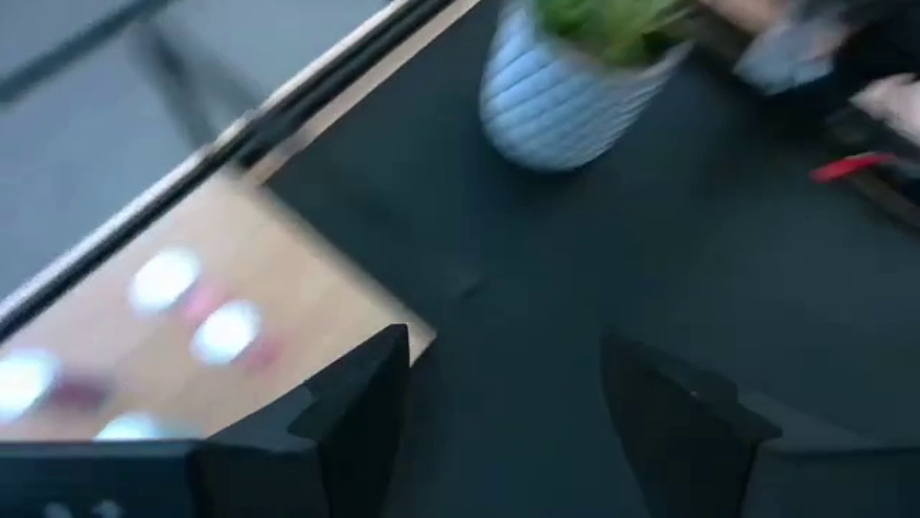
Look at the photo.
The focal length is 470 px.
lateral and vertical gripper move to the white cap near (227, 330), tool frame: left: 16.3cm, then down: 8.7cm
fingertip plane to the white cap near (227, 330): 16.9cm
